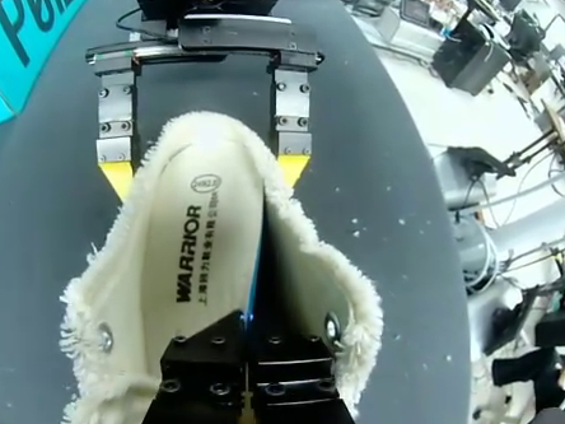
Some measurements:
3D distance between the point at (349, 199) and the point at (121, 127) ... 15.8cm.
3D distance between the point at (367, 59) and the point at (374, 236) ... 21.5cm.
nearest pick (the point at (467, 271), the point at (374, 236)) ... The point at (374, 236).
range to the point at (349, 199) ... 19.6cm.
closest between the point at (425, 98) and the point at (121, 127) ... The point at (121, 127).
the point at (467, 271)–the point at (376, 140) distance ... 88.8cm.
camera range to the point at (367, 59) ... 27.1cm.
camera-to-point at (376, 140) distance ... 22.3cm.
